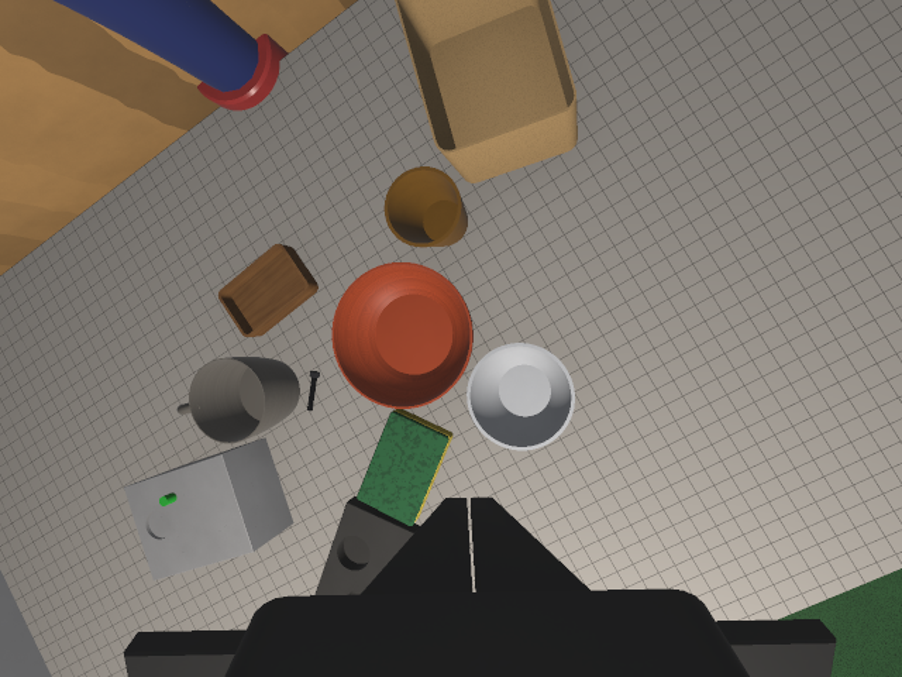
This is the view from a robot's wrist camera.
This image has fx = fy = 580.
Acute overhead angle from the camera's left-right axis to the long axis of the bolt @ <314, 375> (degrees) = 81
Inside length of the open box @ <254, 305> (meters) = 0.081
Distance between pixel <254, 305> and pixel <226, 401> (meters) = 0.100
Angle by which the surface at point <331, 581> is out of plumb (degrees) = 90
